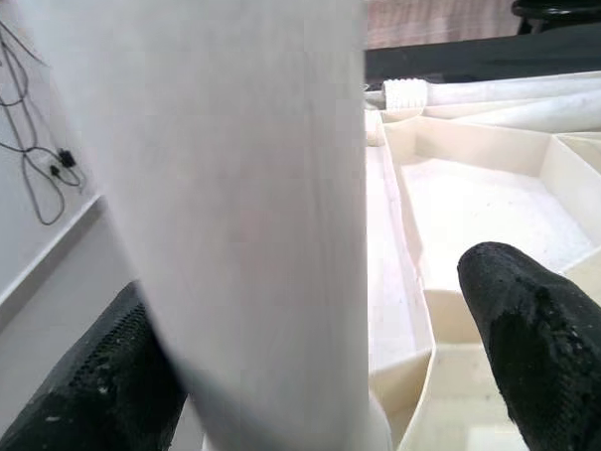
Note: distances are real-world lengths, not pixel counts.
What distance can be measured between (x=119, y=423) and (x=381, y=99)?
0.295 meters

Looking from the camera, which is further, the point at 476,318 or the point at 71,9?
the point at 476,318

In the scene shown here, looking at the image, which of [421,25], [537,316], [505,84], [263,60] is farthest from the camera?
[421,25]

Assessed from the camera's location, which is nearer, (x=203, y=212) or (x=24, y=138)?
(x=203, y=212)

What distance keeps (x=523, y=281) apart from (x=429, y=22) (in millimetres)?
1145

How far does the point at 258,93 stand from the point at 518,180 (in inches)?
10.42

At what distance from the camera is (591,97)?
26.6cm

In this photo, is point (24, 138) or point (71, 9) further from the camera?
point (24, 138)

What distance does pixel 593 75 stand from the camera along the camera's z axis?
289mm

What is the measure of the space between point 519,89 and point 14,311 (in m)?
1.324

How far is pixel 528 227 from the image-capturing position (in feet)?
0.752

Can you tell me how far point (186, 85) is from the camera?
0.159ft

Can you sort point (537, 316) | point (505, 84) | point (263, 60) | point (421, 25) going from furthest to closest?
point (421, 25) > point (505, 84) > point (537, 316) > point (263, 60)

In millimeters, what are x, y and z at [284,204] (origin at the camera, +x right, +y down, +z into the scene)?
(-2, -3, 53)

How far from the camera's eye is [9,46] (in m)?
1.182

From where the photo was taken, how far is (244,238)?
0.054 meters

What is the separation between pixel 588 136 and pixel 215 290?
11.15 inches

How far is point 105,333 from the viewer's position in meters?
0.067

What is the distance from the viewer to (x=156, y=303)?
0.211 ft

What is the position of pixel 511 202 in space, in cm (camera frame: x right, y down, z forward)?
(13.2, -1.5, 24.9)

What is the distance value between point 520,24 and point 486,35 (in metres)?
0.126

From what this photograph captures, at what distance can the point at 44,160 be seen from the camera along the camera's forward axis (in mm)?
1288

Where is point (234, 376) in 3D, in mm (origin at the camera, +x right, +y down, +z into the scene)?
(-10, 24, 63)
